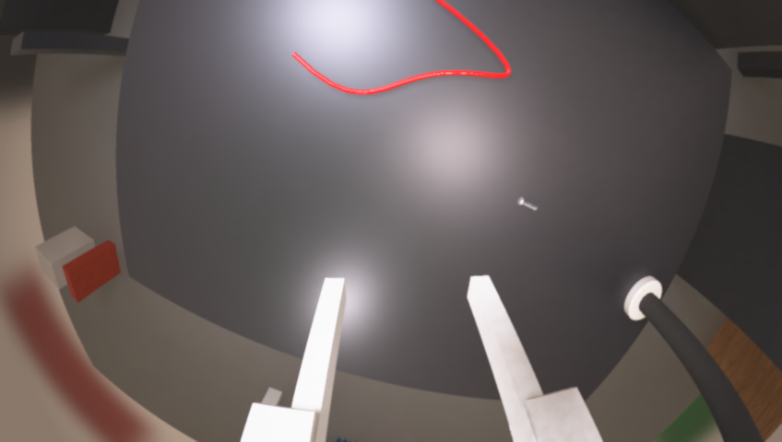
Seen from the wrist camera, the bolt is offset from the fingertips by 180 millimetres right.
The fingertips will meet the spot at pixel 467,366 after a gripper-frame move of 136 millimetres right, 359 millimetres down and 208 millimetres forward.
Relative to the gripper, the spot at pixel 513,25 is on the right.
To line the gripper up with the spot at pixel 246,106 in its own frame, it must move 83 millimetres up.
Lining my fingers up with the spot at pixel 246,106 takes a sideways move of 209 millimetres left.
